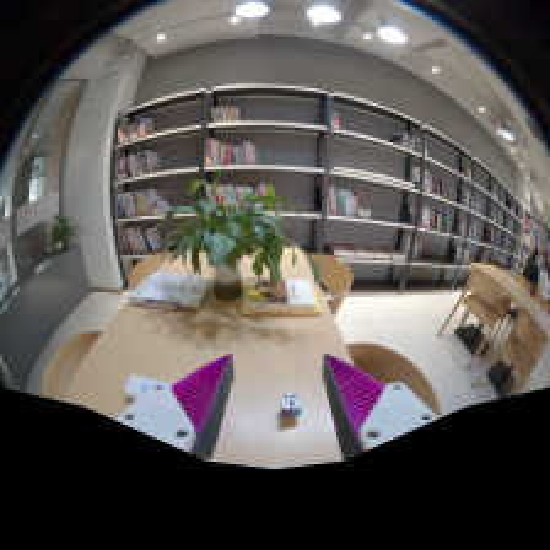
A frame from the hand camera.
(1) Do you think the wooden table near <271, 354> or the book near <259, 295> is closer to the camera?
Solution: wooden table
